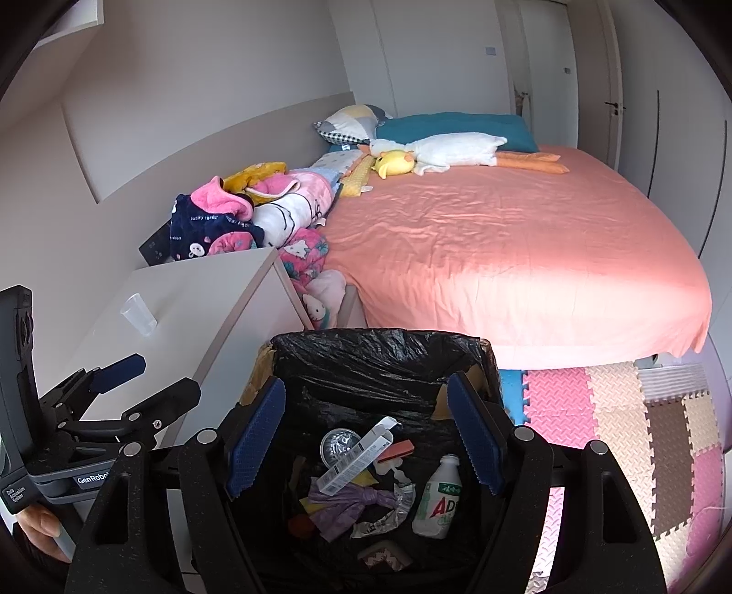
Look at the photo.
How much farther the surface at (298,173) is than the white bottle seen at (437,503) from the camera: 64.5 centimeters.
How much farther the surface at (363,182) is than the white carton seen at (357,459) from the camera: 89.5 centimeters.
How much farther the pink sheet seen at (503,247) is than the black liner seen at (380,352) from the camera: 38.5 centimeters.
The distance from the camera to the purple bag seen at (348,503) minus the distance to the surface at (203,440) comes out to 30.5 centimeters.
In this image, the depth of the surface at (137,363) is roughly 18.2 centimeters.
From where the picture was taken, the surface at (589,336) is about 71.0 centimeters away.
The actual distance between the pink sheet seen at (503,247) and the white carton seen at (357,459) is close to 70.9 centimeters.
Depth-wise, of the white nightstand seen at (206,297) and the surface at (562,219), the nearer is the white nightstand seen at (206,297).
